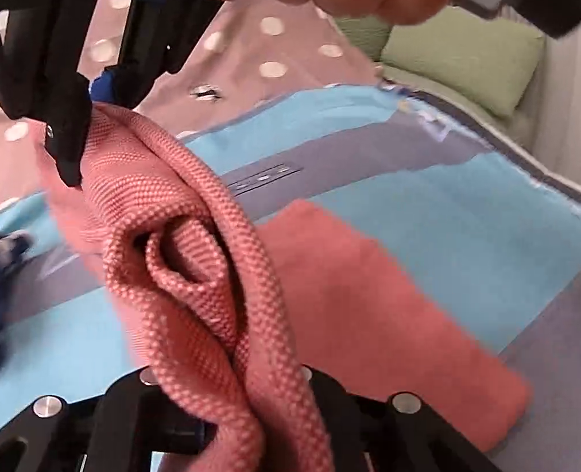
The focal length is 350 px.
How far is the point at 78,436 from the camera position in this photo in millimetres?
63

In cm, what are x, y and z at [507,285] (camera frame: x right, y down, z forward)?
(22.1, 5.1, 30.8)

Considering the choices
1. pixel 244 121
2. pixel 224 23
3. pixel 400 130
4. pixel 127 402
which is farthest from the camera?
pixel 224 23

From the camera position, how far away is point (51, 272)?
0.36 m

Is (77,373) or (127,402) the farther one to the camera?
(77,373)

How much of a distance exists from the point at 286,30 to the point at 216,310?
3.611ft

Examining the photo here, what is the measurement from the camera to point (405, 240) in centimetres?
36.7

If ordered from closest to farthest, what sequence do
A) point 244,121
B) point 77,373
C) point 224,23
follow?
1. point 77,373
2. point 244,121
3. point 224,23

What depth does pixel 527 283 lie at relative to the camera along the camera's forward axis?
30.5 cm

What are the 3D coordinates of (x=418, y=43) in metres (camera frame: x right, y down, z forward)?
(0.448, -0.615, 0.996)

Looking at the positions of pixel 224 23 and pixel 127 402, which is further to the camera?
pixel 224 23

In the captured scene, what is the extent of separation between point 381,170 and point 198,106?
1.699ft

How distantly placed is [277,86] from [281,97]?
0.09 m

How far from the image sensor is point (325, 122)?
0.65 m

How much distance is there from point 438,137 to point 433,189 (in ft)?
0.66

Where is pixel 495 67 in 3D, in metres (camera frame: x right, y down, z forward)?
(0.590, -0.442, 0.784)

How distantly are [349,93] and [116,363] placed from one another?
701 mm

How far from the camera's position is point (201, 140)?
2.339 feet

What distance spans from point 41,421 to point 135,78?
0.539ft

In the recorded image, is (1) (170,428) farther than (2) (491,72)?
No

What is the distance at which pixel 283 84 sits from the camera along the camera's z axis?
86.7cm

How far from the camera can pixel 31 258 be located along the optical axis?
15.27 inches

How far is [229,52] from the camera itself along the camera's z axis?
2.964ft
